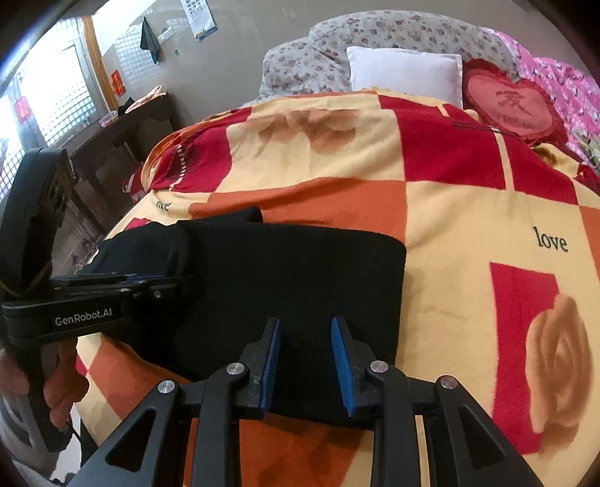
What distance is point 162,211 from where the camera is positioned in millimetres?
306

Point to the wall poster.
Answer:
(198, 16)

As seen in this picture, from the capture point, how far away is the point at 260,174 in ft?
0.962

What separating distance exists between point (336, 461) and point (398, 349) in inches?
3.12

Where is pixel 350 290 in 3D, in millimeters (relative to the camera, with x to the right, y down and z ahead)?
(30, 15, 137)

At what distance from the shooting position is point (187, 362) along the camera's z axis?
0.135 m

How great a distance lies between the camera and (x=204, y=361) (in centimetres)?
13.4

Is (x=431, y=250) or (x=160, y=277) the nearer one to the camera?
(x=160, y=277)

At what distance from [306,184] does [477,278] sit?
19.4 centimetres

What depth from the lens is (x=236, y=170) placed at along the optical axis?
320 millimetres

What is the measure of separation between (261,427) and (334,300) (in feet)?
0.302

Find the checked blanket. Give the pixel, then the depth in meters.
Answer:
(468, 209), 0.183 meters

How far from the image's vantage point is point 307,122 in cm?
26.1

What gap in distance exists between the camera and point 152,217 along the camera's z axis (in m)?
0.311

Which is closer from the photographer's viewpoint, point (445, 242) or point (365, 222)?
point (445, 242)

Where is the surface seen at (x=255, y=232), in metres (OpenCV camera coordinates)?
(-0.032, -0.023, 0.160)

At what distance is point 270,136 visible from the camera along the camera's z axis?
0.947 ft

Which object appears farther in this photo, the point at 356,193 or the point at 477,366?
the point at 356,193

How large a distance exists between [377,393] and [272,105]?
499 mm
